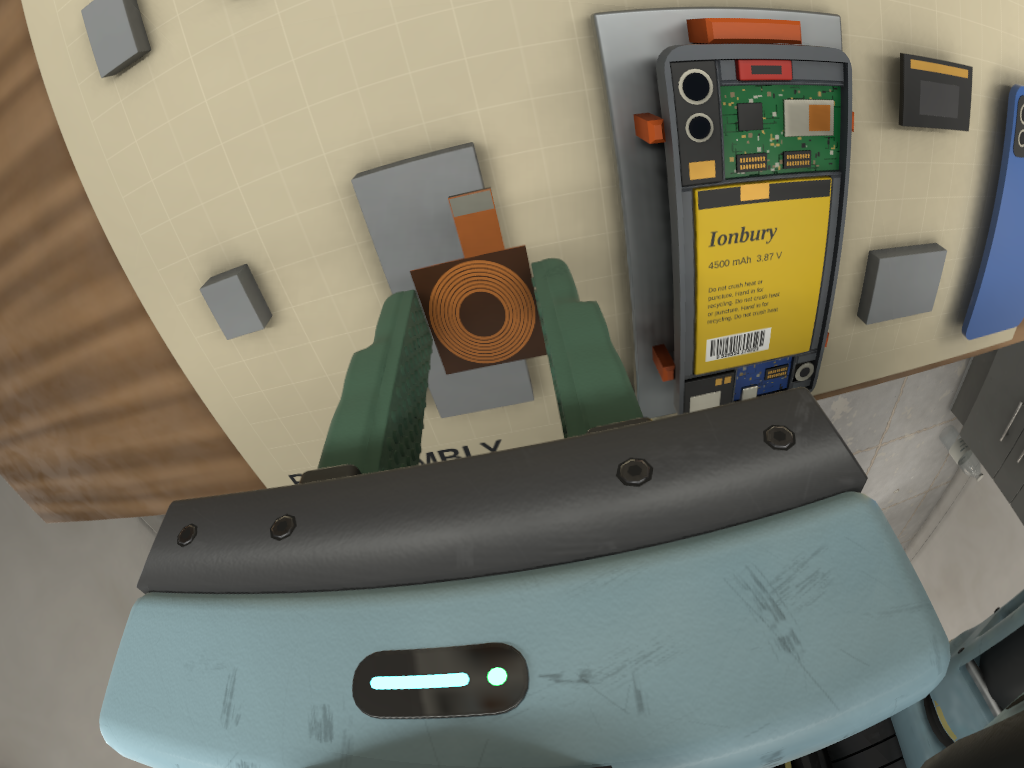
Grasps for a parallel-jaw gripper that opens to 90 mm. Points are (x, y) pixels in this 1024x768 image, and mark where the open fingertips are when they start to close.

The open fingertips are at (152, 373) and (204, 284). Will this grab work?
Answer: No

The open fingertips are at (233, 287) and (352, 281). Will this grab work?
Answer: No

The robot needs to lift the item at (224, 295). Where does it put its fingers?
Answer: [[203, 310], [279, 284]]

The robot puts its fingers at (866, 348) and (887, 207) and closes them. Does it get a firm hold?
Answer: Yes

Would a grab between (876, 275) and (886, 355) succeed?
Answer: No

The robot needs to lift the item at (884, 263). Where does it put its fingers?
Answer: [[888, 327], [910, 227]]

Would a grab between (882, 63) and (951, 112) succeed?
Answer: No

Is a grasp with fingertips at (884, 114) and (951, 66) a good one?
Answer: No

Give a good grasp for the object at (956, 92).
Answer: [[921, 144], [925, 33]]

